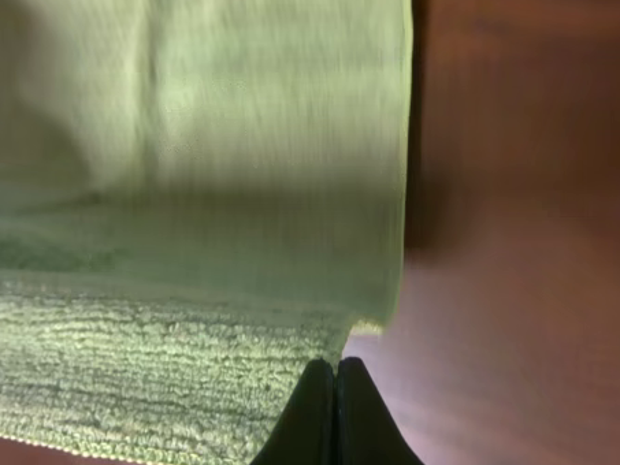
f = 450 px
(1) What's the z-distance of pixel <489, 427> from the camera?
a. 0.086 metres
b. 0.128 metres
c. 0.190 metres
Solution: c
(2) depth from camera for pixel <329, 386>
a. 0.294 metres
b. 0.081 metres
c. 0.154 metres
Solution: b
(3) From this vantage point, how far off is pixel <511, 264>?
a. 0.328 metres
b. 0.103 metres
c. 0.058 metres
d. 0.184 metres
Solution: d
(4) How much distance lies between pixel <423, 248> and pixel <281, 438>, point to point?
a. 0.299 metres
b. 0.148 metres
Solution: b
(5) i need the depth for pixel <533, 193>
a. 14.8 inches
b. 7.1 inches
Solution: b
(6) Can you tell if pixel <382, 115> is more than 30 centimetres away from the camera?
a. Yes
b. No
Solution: b
